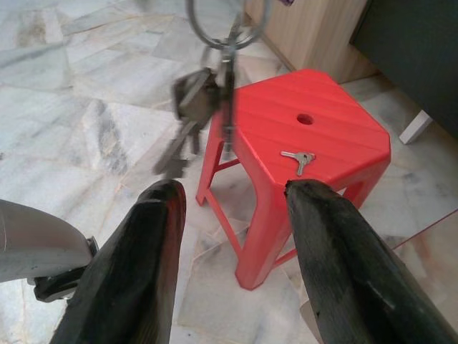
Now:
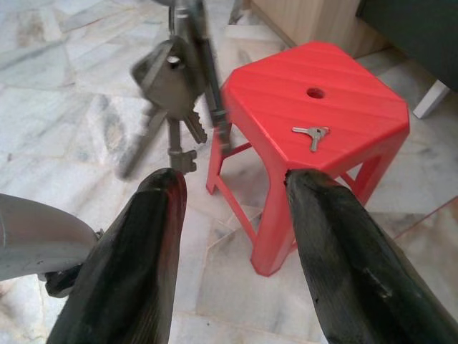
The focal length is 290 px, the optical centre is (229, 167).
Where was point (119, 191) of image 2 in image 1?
[109, 197]
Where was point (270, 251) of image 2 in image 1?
[254, 266]
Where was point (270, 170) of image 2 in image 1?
[258, 190]
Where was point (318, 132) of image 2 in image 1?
[304, 158]
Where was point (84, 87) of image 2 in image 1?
[81, 91]
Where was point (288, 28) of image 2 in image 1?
[284, 48]
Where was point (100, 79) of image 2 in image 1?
[98, 84]
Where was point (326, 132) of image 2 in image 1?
[312, 158]
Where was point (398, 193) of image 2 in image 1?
[381, 215]
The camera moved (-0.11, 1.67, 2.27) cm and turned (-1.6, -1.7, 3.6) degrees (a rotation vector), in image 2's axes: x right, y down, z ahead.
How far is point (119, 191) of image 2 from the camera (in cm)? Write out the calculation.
Match in image 1: (109, 197)
Lens distortion: small
With the camera's turn undone = (109, 197) rotated by (1.6, 1.7, -3.6) degrees = (121, 196)
Disparity in y = 196 - 191 = 5 px, too small to triangulate
Depth by eye ≈ 88.3 cm
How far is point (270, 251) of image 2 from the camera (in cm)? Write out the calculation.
Match in image 1: (254, 266)
Lens distortion: small
With the camera's turn undone = (254, 266) rotated by (1.6, 1.7, -3.6) degrees = (268, 255)
Disparity in y = 255 - 251 = 4 px, too small to triangulate
Depth by eye ≈ 62.9 cm
